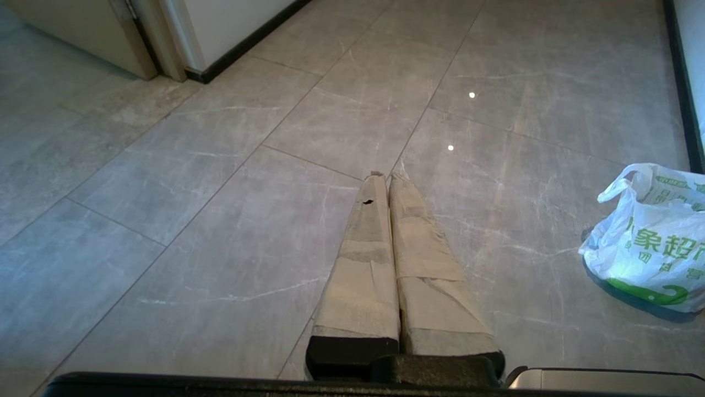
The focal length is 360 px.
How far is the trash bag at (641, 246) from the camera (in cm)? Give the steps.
True size ≈ 29.6 cm
Edges: (641, 163), (641, 298)
Apparent size = 298 - 163 = 135 px
Depth = focal length × true size / apparent size = 360 × 29.6 / 135 = 78.9 cm
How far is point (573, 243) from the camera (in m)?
0.923
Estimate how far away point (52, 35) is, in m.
1.505
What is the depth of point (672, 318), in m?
0.804
